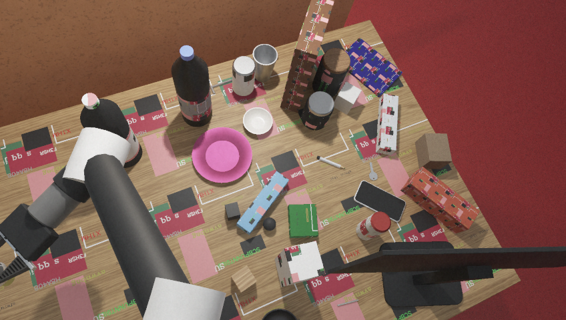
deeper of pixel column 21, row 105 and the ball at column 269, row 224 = pixel column 21, row 105
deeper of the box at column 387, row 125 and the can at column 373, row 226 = the box
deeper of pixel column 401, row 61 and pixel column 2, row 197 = pixel column 401, row 61
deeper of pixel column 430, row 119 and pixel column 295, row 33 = pixel column 430, row 119
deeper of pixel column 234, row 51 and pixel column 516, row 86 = pixel column 516, row 86
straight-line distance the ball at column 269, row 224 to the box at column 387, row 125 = 1.5 feet
